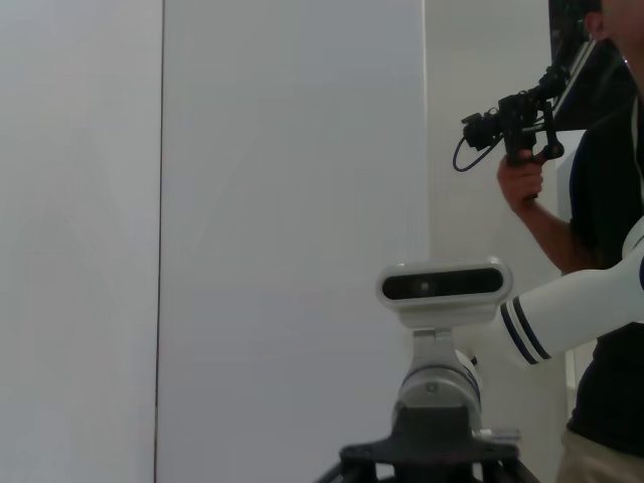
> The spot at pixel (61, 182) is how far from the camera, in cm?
Roughly 66.3 cm
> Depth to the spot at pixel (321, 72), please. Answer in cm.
Roughly 86.2 cm
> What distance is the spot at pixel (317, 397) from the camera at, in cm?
Roughly 83.9 cm
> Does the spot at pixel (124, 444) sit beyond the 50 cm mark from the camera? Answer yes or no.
Yes
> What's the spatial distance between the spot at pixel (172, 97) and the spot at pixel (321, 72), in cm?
Roughly 22.1 cm
